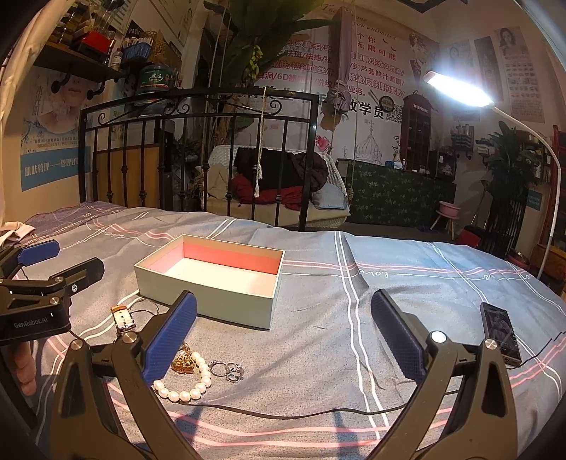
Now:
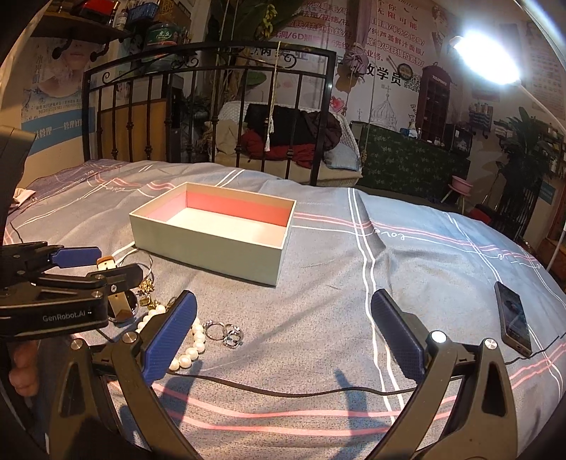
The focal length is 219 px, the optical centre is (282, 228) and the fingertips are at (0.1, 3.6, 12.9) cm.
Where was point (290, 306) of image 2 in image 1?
[282, 346]
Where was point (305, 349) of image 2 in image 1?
[296, 380]
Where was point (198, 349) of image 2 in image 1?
[205, 384]
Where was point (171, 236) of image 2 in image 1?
[173, 287]
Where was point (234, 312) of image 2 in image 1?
[234, 352]
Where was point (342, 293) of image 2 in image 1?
[328, 332]
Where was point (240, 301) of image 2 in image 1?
[238, 343]
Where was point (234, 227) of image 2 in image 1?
[229, 278]
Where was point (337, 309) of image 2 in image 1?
[324, 346]
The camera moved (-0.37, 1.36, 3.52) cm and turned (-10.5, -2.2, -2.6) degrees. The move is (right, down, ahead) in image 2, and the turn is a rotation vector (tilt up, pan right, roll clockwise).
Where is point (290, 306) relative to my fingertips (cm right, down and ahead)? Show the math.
In image 1: (282, 346)
Lens distortion: too large to triangulate
Estimated depth ≈ 20.0 cm
Right of the camera ≈ 0.8 cm
Down from the camera ≈ 7.5 cm
From the fingertips = (right, down, depth) − fingertips = (0.8, 7.5, 20.0) − (0.1, 3.6, 12.9) = (0.7, 3.9, 7.1) cm
Is that point where the fingertips would close? no
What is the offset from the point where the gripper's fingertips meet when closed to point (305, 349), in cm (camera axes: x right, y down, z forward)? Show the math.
In image 1: (296, 380)
Lens distortion: too large to triangulate
Estimated depth ≈ 15.4 cm
Right of the camera ≈ 1.8 cm
Down from the camera ≈ 9.6 cm
From the fingertips = (right, down, depth) − fingertips = (1.8, 9.6, 15.4) − (0.1, 3.6, 12.9) = (1.7, 6.0, 2.5) cm
Is that point where the fingertips would close? no
